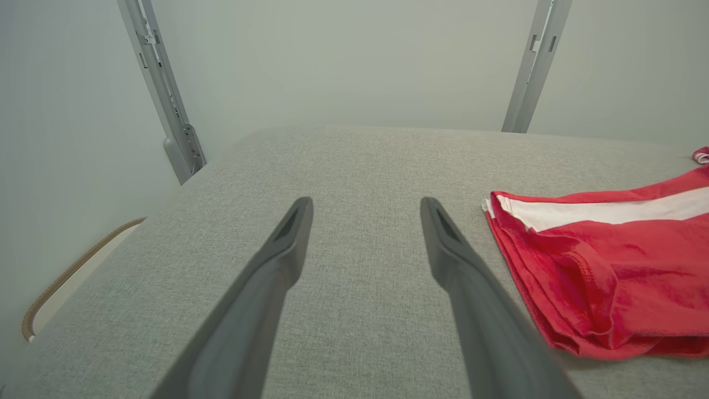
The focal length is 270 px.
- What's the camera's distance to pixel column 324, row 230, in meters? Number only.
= 0.265
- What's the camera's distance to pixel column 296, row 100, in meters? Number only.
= 0.778
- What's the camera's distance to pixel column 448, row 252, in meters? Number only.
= 0.081
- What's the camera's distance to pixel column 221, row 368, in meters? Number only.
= 0.054
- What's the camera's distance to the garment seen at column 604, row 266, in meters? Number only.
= 0.172
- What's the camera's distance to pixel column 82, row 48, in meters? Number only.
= 0.489
